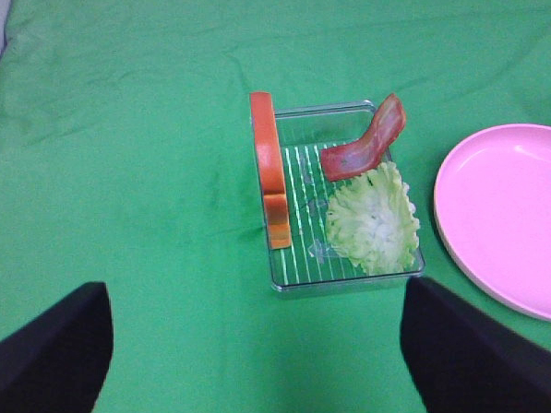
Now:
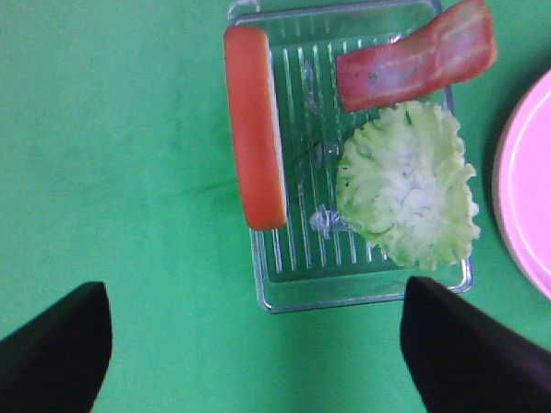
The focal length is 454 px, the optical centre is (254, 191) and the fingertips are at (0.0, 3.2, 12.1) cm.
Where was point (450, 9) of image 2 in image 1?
[380, 106]
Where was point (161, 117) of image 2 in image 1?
[205, 187]
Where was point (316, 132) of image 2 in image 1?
[309, 194]
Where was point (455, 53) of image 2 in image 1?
[386, 127]
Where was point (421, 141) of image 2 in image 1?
[379, 192]
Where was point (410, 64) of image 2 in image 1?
[366, 150]
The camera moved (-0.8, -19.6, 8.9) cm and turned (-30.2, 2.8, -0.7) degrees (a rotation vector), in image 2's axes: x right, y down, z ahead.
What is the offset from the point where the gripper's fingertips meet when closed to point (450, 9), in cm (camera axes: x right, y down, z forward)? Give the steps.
In image 1: (380, 106)
Lens distortion: small
Without the rotation = (380, 106) rotated by (30.2, -2.8, 0.7) degrees = (392, -195)
Shift in y = -195 - 9 = -204 px
Pixels from centre = -195 - 191 = -386 px
Depth = (focal length * move down - pixels from centre * move ahead) / shift = (454 * (-19.6) - (-386) * 8.9) / (-204) = (-8898.4 - (-3435.4)) / (-204) = -5463 / (-204) = 26.8 cm
Right of the camera ~ 11.4 cm
Down from the camera ~ -10.6 cm
Offset = (right, down, depth) - fingertips = (11.4, -10.6, 26.8) - (0.0, 3.2, 12.1) = (11.4, -13.8, 14.7) cm
Would the fingertips close on that exact spot? no
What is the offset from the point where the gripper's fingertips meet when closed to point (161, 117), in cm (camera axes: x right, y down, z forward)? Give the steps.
In image 1: (205, 187)
Lens distortion: small
Without the rotation = (205, 187) rotated by (30.2, -2.8, 0.7) degrees = (174, -81)
Shift in y = -81 - 117 = -198 px
Pixels from centre = -81 - 191 = -272 px
Depth = (focal length * move down - pixels from centre * move ahead) / shift = (454 * (-19.6) - (-272) * 8.9) / (-198) = (-8898.4 - (-2420.8)) / (-198) = -6477.6 / (-198) = 32.7 cm
Right of the camera = (x - centre x) * depth / focal length = (161 - 254) * 32.7 / 454 = -6.7 cm
Down from the camera = (y - centre y) * depth / focal length = (117 - 191) * 32.7 / 454 = -5.3 cm
Offset = (right, down, depth) - fingertips = (-6.7, -5.3, 32.7) - (0.0, 3.2, 12.1) = (-6.7, -8.5, 20.6) cm
Would the fingertips close on that exact spot? no
